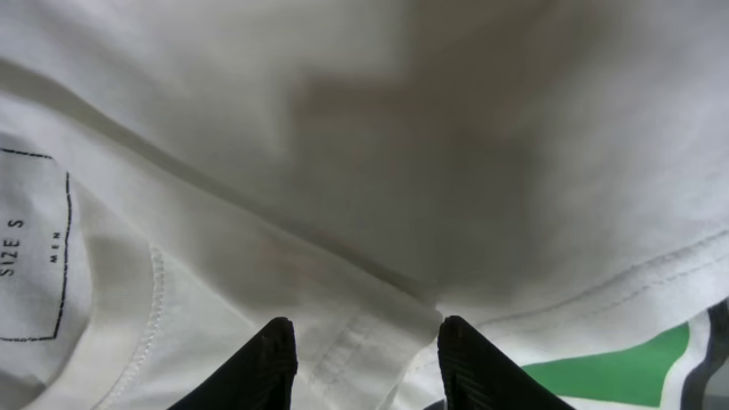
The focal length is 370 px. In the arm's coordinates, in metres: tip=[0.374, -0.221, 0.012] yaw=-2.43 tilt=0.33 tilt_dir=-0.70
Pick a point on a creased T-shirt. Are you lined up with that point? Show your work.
Creased T-shirt: at (388, 164)
Where the gripper would land: (364, 319)
Error right in the picture: about 0.006 m
Error up in the picture: about 0.044 m
Picture right, in the arm's axes = (cos(yaw), sin(yaw)) = (cos(-2.43), sin(-2.43)) = (-0.757, -0.653)
Picture up, in the arm's axes = (-sin(yaw), cos(yaw)) = (0.653, -0.757)
Move = error right * picture right + error up * picture up = 0.006 * (-0.757, -0.653) + 0.044 * (0.653, -0.757) = (0.024, -0.037) m
Goal = tip + move = (0.374, -0.221) + (0.024, -0.037) = (0.398, -0.258) m
Distance to move = sqrt(0.024^2 + (-0.037)^2) = 0.044 m
Lined up (within 0.02 m)? 0.044 >= 0.02, so no
